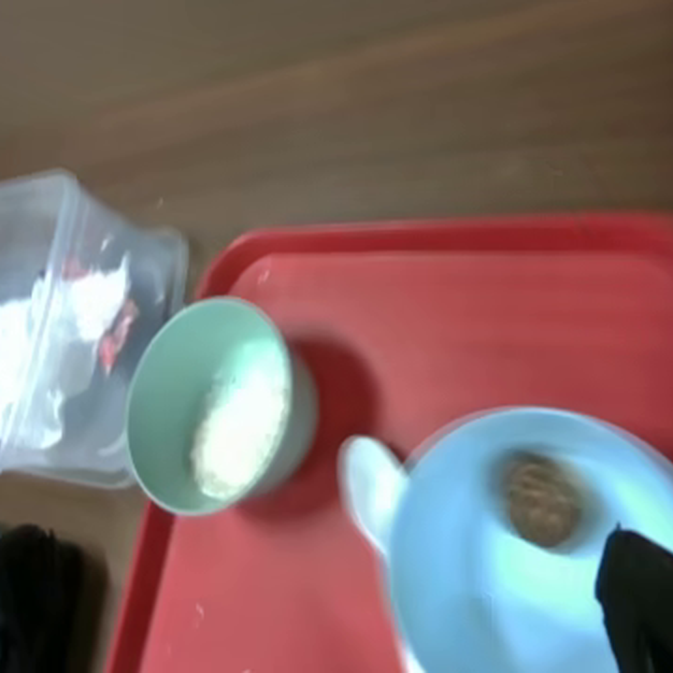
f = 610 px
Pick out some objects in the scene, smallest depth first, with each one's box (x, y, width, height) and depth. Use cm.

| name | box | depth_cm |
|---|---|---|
| brown cookie | [501, 452, 80, 96] | 24.3 |
| white plastic spoon | [338, 436, 84, 237] | 30.5 |
| green cup | [127, 297, 191, 219] | 37.6 |

